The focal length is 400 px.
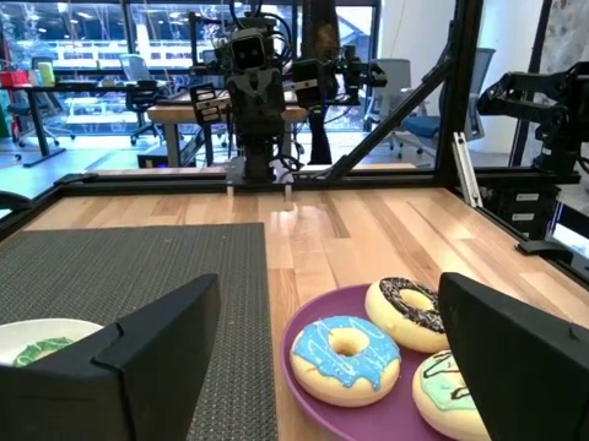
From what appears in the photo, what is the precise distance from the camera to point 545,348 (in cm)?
6.5

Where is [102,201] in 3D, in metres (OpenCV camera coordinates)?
(-0.337, -0.033, 0.695)

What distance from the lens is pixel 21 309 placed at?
0.396m

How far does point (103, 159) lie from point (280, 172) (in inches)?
142.17

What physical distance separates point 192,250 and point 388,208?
0.331m

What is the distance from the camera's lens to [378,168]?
0.826m

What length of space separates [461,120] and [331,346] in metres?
0.588

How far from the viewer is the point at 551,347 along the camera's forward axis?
6.4 centimetres

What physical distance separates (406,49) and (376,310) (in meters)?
4.250

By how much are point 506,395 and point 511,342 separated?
1.1 centimetres

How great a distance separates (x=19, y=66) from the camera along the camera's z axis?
384.3 centimetres

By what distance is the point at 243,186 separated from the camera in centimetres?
72.9

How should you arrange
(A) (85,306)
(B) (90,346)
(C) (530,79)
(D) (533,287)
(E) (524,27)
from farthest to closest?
(E) (524,27) → (C) (530,79) → (D) (533,287) → (A) (85,306) → (B) (90,346)

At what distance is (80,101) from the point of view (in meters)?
4.018

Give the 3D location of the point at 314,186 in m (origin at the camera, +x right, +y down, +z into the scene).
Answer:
(0.038, -0.063, 0.754)

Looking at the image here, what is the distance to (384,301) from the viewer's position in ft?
1.082

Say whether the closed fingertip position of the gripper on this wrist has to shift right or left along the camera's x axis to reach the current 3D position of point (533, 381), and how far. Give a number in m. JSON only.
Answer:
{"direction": "right", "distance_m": 0.031}

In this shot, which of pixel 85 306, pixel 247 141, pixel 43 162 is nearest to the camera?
pixel 85 306

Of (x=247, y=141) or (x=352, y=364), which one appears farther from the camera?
(x=247, y=141)

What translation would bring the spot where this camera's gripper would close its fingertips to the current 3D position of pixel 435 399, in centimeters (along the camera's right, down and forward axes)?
(7.7, 9.2, 13.6)

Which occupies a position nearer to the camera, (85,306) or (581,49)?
(85,306)

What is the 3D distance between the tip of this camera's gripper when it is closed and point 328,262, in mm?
383

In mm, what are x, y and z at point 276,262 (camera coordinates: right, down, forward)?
(-22, 52, 489)

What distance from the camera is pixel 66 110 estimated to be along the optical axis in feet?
13.264

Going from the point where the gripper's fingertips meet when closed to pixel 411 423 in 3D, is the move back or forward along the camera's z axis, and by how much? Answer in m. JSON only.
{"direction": "forward", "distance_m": 0.156}

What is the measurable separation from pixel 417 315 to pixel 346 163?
48.6 cm

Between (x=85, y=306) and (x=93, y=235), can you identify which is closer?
(x=85, y=306)
